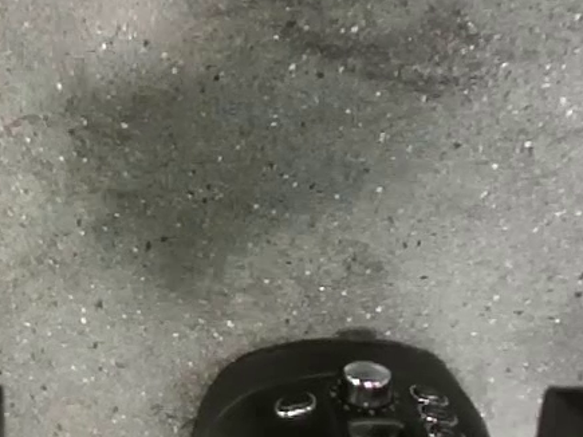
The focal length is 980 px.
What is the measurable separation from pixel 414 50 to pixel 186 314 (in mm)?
179

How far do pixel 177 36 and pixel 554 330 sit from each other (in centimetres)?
27.6

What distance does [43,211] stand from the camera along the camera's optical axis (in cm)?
50.4

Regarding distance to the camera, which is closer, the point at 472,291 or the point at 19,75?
the point at 19,75

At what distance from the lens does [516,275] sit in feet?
1.892

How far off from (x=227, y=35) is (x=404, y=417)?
206mm

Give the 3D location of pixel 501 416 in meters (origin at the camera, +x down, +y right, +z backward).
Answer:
(0.119, 0.122, -0.616)

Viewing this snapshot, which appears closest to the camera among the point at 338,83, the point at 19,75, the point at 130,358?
the point at 19,75

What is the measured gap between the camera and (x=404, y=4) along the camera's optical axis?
1.639ft

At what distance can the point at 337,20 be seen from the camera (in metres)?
0.496

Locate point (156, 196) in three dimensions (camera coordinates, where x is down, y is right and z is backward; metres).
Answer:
(-0.012, -0.070, -0.514)

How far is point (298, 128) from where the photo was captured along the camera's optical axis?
1.687 feet

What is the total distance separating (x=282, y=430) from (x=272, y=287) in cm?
8.9

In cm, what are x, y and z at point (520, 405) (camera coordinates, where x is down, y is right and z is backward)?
(11.2, 13.2, -61.6)

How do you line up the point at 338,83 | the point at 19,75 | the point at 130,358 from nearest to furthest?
the point at 19,75 < the point at 338,83 < the point at 130,358

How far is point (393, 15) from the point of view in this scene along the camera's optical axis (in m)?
0.501

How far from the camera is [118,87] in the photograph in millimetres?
487

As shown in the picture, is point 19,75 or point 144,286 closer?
point 19,75

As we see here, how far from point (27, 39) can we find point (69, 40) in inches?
0.79

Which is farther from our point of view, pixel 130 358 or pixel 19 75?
pixel 130 358

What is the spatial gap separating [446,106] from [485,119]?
2.2 centimetres

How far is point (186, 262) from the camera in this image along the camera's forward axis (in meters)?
0.533

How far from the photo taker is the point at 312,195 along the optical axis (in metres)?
0.531
